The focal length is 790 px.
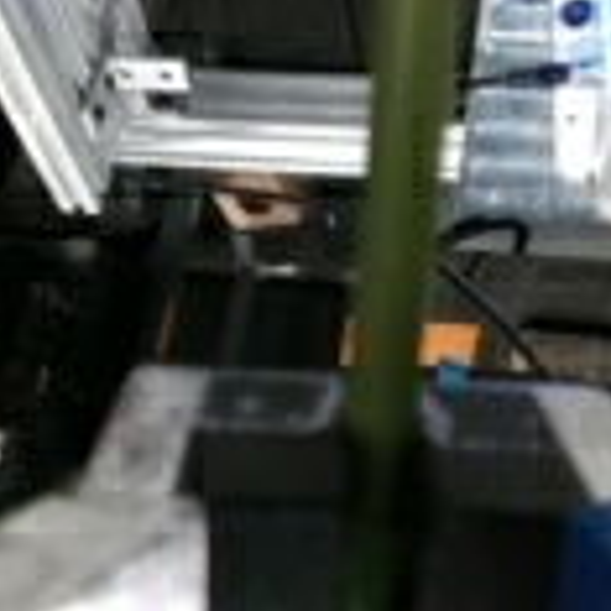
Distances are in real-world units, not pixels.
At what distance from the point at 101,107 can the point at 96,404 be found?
63.1 cm

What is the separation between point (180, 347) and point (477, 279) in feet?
2.650

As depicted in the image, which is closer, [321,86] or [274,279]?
[321,86]

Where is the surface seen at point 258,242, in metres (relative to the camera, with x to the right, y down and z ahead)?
(-0.122, -0.163, 2.067)

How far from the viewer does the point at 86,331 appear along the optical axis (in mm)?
1076

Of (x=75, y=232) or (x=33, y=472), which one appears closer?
(x=33, y=472)

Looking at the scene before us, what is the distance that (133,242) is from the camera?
127.8 centimetres

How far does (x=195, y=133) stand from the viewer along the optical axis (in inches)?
22.99

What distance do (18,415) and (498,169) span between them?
70.53 inches

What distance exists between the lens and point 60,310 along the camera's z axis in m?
2.218

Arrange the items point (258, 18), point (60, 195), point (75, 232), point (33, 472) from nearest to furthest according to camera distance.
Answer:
point (60, 195), point (33, 472), point (258, 18), point (75, 232)

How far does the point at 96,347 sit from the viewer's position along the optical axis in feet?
3.526

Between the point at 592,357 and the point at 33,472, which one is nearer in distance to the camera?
the point at 33,472

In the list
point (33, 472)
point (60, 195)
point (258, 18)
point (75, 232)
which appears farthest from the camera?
point (75, 232)

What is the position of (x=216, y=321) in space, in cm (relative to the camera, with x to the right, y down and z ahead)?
(-23.8, 4.3, 213.2)

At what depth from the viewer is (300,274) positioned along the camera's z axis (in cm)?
210.3

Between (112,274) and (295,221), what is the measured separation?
1.285 ft

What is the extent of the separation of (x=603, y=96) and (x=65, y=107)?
0.992 feet

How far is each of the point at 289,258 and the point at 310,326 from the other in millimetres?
202

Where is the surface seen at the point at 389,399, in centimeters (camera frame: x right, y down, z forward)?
(0.7, 0.8, 6.5)

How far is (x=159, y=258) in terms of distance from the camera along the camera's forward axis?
1.261 meters

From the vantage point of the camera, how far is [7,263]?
196.6cm

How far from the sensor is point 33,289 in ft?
6.879
